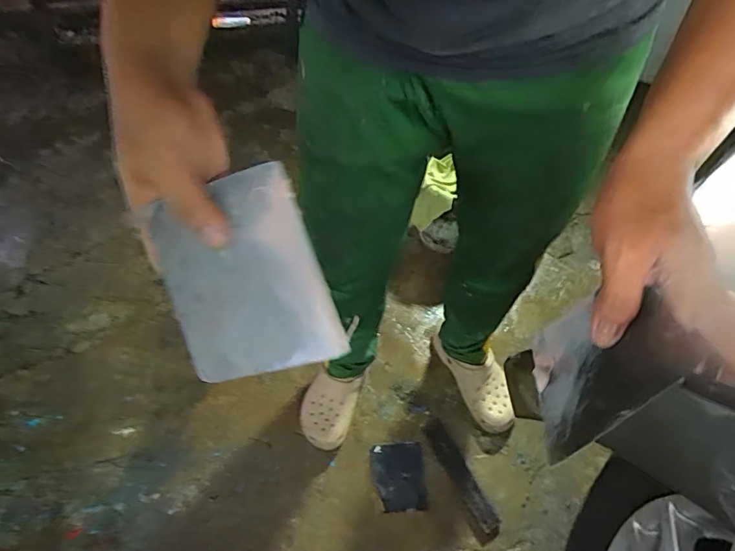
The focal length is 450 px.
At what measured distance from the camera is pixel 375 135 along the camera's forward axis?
517 millimetres

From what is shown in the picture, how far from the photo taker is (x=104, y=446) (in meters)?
1.049

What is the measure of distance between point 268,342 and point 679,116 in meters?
0.297

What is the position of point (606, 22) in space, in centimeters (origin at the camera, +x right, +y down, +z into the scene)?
(21.1, -22.4, 39.9)

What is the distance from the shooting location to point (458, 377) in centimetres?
109.2

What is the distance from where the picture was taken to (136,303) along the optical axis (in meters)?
1.224

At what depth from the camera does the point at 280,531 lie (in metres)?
0.970

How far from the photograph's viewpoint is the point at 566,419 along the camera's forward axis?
0.890 ft

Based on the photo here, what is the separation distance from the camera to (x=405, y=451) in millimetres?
1034

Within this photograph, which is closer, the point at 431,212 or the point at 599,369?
the point at 599,369

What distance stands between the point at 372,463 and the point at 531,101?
2.727ft

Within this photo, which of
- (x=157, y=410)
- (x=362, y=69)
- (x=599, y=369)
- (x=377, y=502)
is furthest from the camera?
(x=157, y=410)

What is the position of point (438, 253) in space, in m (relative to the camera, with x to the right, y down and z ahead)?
(0.209, -0.066, 1.328)

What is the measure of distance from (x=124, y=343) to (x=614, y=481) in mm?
1190

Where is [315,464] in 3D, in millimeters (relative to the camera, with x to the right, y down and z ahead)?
(-119, 432, 1034)

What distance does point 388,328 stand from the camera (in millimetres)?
1208

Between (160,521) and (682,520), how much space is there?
964 millimetres

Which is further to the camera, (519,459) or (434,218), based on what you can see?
(434,218)

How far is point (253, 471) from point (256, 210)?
89.3cm

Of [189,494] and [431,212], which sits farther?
[431,212]

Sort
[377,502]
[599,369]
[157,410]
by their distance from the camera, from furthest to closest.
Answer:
[157,410] → [377,502] → [599,369]

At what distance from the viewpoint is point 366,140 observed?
1.718 feet

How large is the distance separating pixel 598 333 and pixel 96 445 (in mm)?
1142
